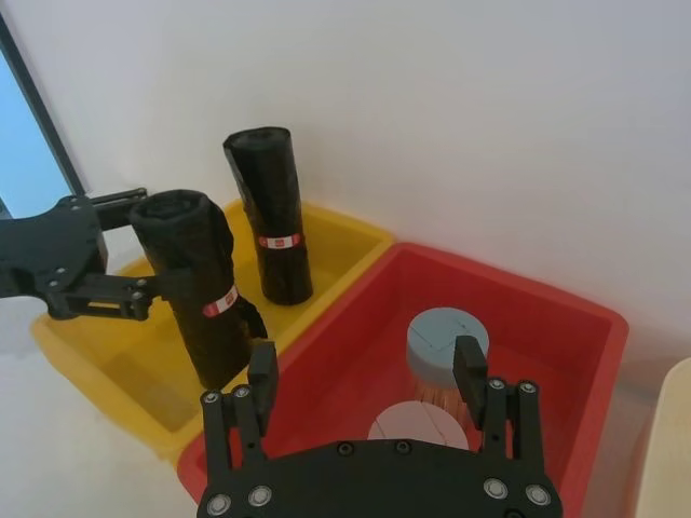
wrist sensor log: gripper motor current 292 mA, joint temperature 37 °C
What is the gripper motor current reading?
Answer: 292 mA
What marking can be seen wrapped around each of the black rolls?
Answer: Each black roll has a narrow red and white label band around it.
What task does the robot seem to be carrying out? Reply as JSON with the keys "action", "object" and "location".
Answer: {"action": "picking or placing", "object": "black roll", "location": "yellow bin"}
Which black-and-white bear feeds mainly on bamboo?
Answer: The giant panda
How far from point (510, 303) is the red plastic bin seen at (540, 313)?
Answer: 2.1 centimeters
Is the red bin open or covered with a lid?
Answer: The red bin is open, with no lid on it.
